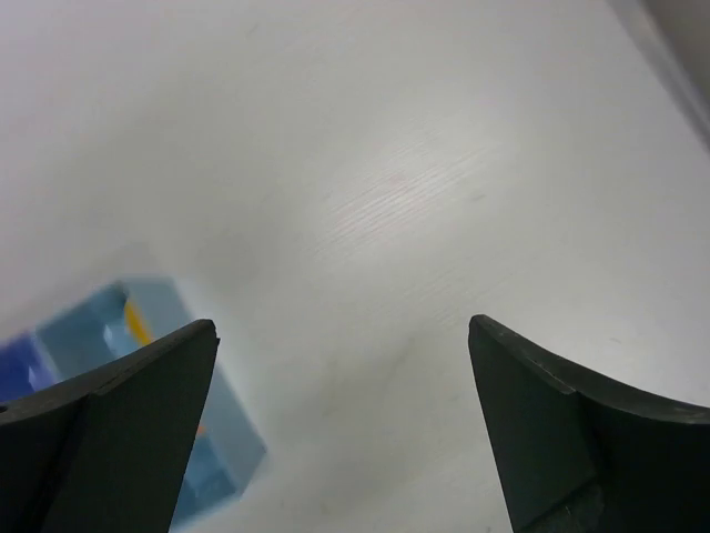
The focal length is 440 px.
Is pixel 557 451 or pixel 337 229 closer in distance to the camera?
pixel 557 451

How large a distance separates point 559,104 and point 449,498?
32.6 centimetres

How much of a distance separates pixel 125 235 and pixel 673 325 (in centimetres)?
44.6

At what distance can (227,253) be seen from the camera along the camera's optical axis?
1.161ft

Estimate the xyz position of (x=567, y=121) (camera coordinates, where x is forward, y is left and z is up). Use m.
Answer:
(0.345, -0.167, 0.117)

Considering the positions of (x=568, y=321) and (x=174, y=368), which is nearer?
(x=174, y=368)

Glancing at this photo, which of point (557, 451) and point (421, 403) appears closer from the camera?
point (557, 451)

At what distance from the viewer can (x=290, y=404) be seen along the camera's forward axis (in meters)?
0.354

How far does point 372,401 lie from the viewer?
352 millimetres

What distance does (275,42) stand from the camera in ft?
1.157

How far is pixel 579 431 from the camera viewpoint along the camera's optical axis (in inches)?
2.96

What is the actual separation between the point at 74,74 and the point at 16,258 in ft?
0.522

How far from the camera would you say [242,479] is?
28.3cm

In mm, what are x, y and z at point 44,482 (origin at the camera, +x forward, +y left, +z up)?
(69, 49, -34)

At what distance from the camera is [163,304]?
0.352m

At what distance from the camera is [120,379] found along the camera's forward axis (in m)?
0.093
